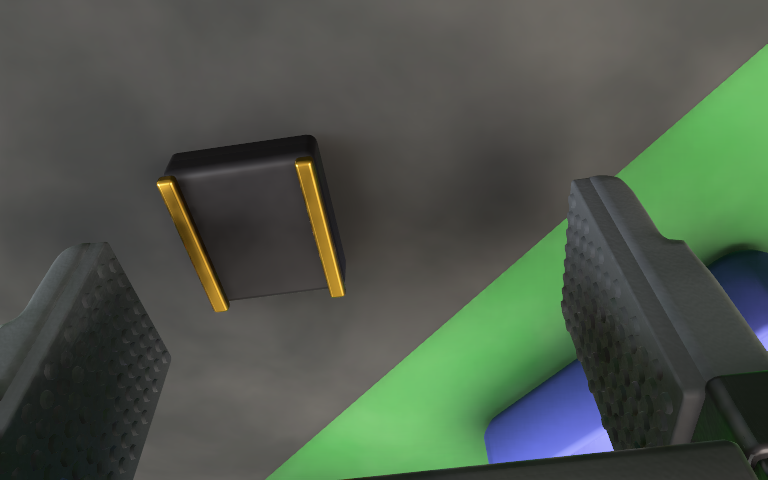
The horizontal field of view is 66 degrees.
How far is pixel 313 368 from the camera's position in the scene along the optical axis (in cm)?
18.2

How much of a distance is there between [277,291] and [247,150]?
3.8cm

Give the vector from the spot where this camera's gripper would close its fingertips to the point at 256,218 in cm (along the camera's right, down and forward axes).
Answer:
(-2.2, -1.3, 0.4)

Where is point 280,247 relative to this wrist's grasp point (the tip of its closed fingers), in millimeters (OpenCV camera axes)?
(-17, -7, 9)

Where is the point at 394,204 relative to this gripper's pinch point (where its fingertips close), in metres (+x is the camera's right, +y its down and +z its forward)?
(0.010, -0.017, 0.014)

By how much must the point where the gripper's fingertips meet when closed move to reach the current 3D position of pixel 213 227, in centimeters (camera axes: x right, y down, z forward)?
(-3.2, -1.1, 0.5)

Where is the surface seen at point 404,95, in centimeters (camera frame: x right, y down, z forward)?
(0.4, -3.1, 12.7)

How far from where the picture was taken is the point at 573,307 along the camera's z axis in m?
0.127

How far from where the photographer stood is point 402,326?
17.2 cm

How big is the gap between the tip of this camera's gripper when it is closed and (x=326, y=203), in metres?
0.018

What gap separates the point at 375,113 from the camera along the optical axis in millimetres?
129

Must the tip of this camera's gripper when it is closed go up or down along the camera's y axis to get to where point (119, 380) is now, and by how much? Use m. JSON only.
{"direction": "down", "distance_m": 0.020}

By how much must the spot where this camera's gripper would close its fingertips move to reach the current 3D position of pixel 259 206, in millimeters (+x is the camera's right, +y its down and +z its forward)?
(-20, -16, 2)

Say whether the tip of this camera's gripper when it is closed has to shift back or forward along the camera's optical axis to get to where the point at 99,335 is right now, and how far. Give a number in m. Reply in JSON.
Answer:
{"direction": "back", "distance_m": 0.018}

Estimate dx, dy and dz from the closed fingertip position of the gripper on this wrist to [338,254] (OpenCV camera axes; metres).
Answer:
(-0.004, -0.005, 0.013)

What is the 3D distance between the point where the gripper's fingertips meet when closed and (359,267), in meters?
0.026

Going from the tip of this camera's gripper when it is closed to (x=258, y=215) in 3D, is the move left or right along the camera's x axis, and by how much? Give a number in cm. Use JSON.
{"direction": "left", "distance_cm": 2.1}

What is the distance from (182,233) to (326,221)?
0.033 metres

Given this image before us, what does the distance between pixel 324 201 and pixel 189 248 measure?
3.3cm

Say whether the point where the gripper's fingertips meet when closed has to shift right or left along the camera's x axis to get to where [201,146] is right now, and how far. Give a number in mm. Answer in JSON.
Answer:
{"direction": "left", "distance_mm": 34}
